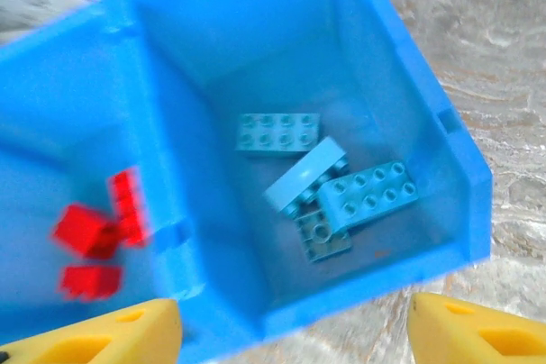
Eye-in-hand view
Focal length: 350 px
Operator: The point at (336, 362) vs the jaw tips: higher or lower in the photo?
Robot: lower
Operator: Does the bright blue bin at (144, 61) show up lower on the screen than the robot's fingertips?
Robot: no
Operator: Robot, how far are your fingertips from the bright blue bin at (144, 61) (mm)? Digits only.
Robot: 182
